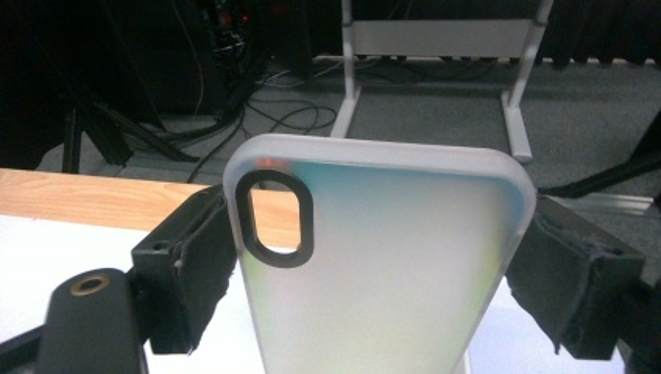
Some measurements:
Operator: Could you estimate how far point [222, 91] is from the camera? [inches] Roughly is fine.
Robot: Depth: 60 in.
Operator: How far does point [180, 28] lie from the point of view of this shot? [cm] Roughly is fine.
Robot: It's roughly 126 cm from the lens.
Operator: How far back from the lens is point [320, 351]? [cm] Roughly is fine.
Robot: Maybe 11 cm.
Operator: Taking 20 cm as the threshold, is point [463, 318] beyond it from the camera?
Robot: No
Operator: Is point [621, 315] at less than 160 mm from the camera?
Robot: Yes
